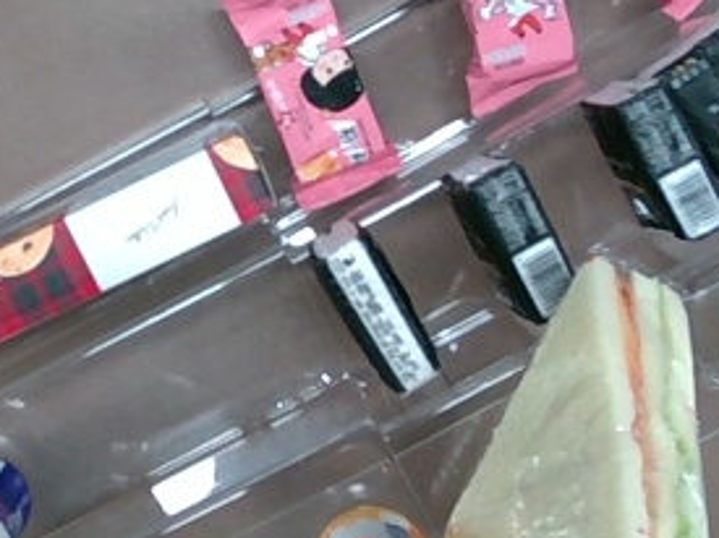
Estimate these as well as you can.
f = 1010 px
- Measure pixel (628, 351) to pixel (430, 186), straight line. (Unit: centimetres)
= 13.4
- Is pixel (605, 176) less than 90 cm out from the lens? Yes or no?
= yes
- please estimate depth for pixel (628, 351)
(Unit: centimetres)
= 42.8
